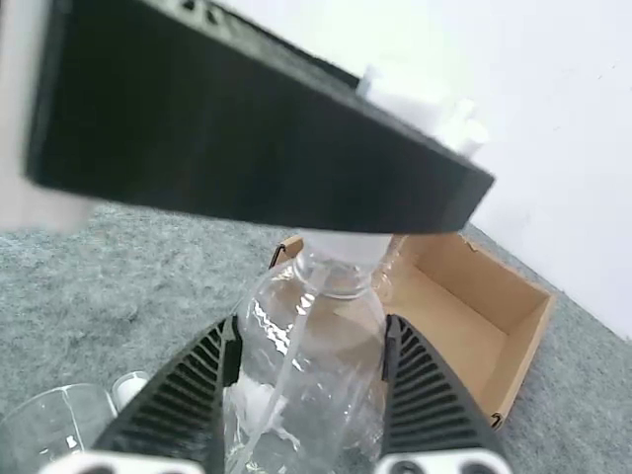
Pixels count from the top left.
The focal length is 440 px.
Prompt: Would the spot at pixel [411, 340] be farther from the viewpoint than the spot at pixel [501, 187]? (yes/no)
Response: No.

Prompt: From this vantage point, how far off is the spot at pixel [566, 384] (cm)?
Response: Roughly 33.5 cm.

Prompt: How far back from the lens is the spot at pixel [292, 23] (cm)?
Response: Depth: 57.5 cm.

